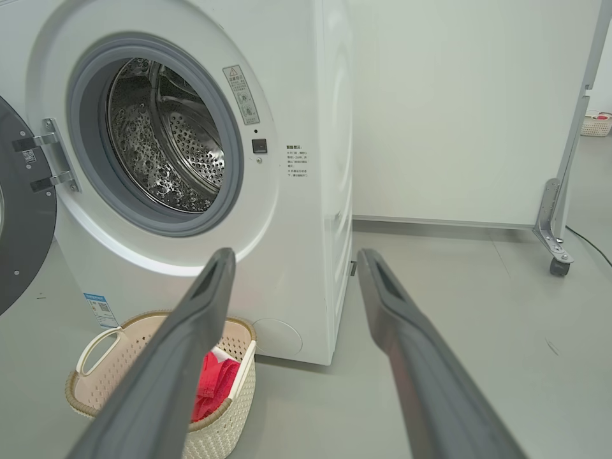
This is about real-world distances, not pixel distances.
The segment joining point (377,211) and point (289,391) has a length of 0.728 metres.
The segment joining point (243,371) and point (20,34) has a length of 0.638 metres.
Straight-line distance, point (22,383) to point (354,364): 0.766 metres.
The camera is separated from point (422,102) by 0.983 metres.
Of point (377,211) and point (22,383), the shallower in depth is point (22,383).
